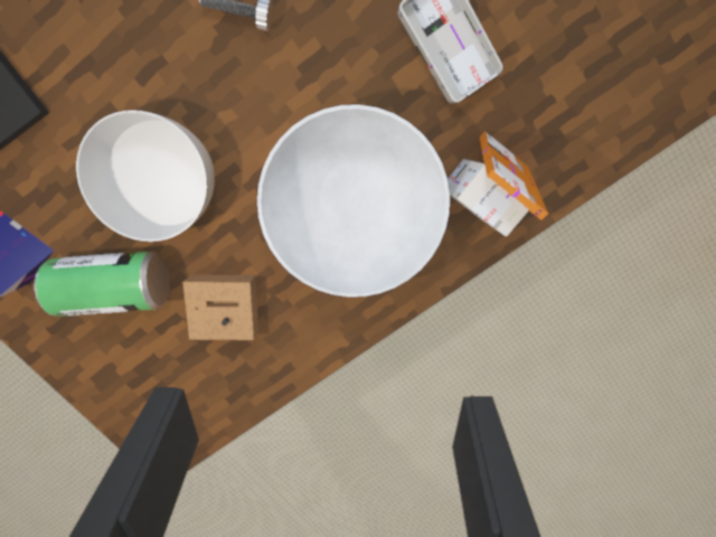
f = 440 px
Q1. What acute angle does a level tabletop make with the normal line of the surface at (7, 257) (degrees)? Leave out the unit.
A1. 47

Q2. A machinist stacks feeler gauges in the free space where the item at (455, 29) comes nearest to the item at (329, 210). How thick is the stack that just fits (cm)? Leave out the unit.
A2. 6

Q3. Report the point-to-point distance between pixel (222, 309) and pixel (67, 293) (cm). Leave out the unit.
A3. 16

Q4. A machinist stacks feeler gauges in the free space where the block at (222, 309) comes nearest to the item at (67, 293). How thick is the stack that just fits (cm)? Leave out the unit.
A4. 2

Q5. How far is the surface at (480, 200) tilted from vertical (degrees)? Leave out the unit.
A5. 90

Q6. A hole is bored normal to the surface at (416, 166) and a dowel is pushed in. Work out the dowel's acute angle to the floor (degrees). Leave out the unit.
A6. 34

